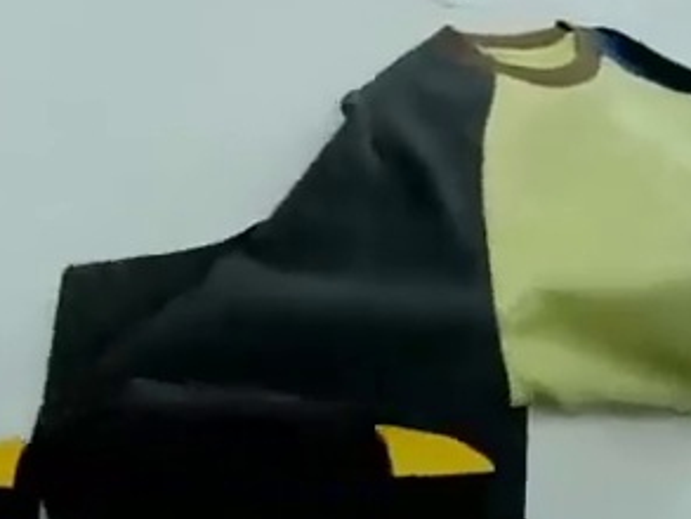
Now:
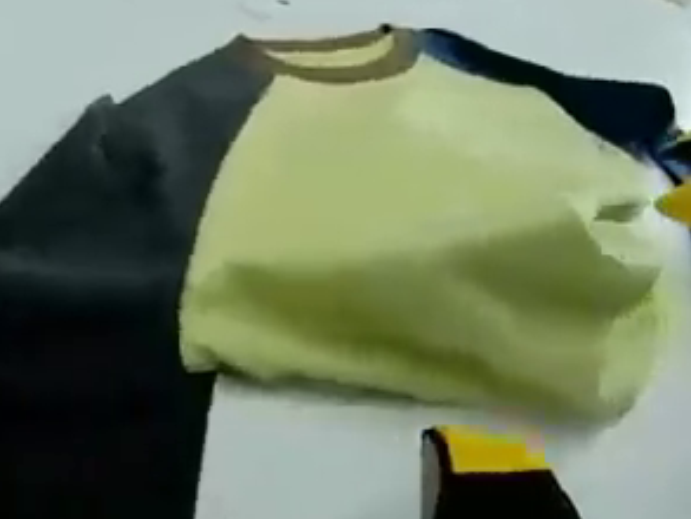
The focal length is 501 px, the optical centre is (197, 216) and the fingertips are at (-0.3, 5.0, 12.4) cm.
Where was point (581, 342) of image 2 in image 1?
out of view
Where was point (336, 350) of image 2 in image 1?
[636, 373]
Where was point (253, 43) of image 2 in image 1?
[462, 37]
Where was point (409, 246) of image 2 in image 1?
out of view
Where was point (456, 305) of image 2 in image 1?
out of view
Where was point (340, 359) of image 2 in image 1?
[640, 382]
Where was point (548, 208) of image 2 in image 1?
out of view
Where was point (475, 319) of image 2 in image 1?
out of view
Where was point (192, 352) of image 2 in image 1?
[519, 386]
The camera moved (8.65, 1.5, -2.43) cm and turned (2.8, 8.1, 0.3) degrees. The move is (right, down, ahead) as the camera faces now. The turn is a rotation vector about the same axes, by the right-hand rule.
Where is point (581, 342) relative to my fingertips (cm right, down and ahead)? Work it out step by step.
Same point in image 1: out of view, so can't triangulate
Depth by eye ≈ 13.3 cm
Right of the camera ≈ 13.5 cm
Down from the camera ≈ 4.4 cm
Offset = (right, down, depth) − fingertips = (13.5, 4.4, 13.3) − (-0.3, 5.0, 12.4) = (13.8, -0.6, 0.9) cm
If I closed now, would that point be between the fingertips? no
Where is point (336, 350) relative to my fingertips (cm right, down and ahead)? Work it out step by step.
Same point in image 1: (636, 373)
Lens distortion: too large to triangulate
Depth by eye ≈ 16.2 cm
Right of the camera ≈ 4.7 cm
Down from the camera ≈ 4.6 cm
Offset = (right, down, depth) − fingertips = (4.7, 4.6, 16.2) − (-0.3, 5.0, 12.4) = (5.0, -0.4, 3.8) cm
If I closed now, would that point be between the fingertips? no
